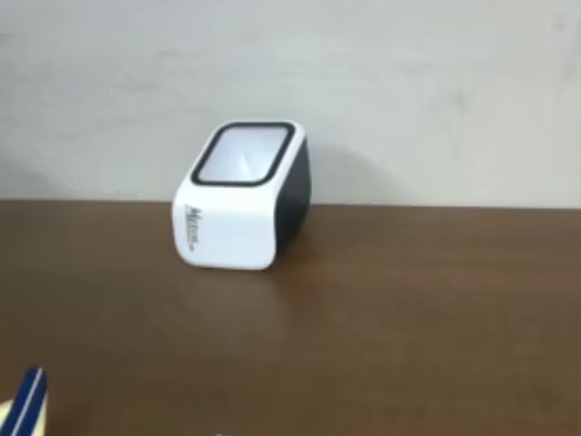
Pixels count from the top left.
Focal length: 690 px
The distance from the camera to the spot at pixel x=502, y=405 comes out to 14 in.
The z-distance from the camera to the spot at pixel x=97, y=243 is 26 in.
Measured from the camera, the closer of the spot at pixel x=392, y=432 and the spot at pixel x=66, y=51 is the spot at pixel x=392, y=432.
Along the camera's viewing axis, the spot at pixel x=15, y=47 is 28 in out.
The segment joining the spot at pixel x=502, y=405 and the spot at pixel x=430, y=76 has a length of 12 in.
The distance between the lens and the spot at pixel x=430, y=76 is 23 in.
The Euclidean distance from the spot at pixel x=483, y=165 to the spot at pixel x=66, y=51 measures 16 in.
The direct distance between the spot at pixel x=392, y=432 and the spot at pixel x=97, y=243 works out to 15 in.
